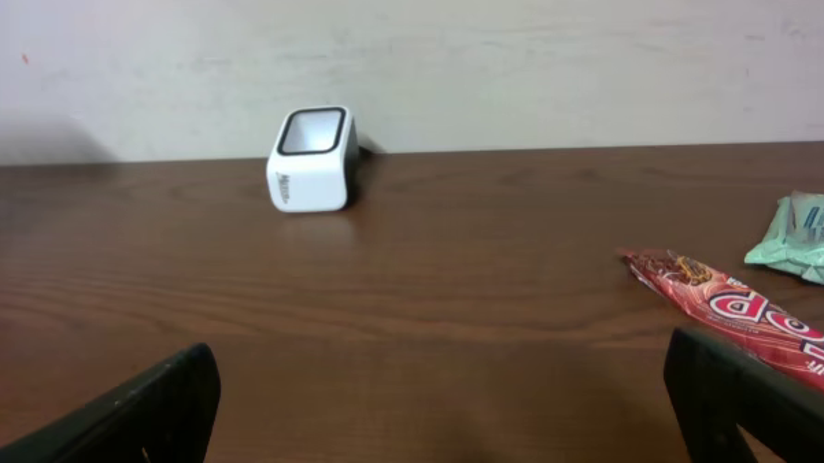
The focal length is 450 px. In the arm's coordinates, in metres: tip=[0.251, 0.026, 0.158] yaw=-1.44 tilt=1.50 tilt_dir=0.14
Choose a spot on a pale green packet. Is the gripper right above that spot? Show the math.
Pale green packet: pixel (812, 244)
Where the gripper would land: below the image
Error right in the image: about 0.276 m
Error up in the image: about 0.218 m
Image right, in the arm's axes = (cos(yaw), sin(yaw)) = (cos(-1.44), sin(-1.44)) = (0.130, -0.991)
Image up, in the arm's axes = (-sin(yaw), cos(yaw)) = (0.991, 0.130)
Move = error right * image right + error up * image up = 0.276 * (0.130, -0.991) + 0.218 * (0.991, 0.130) = (0.252, -0.245) m
Target = tip + move = (0.251, 0.026) + (0.252, -0.245) = (0.503, -0.219) m
Distance to move = sqrt(0.252^2 + (-0.245)^2) = 0.351 m
Lined up (within 0.02 m)? 0.351 >= 0.02, so no
